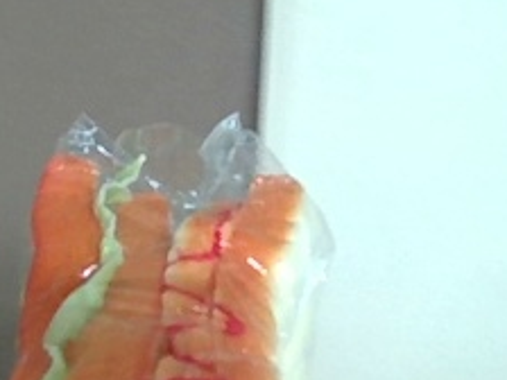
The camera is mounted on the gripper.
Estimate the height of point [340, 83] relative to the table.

It's 0.0in up.

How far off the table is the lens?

The camera is at 16.4in.

